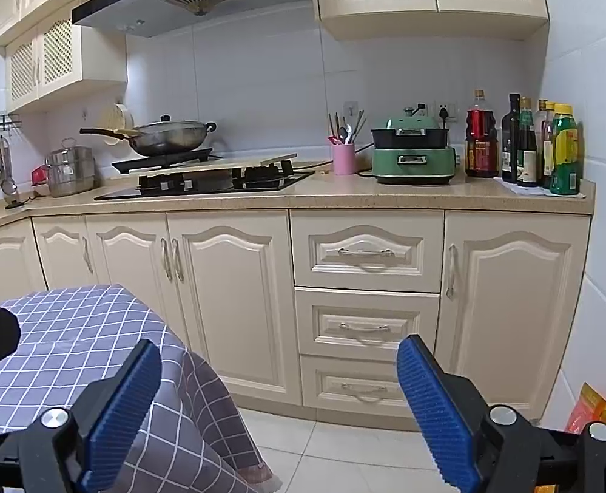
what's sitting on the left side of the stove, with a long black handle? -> a frying pan with a lid
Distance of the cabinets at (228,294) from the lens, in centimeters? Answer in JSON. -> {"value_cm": 113}
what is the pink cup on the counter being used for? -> holding utensils
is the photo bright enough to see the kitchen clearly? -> yes, it's bright and clear
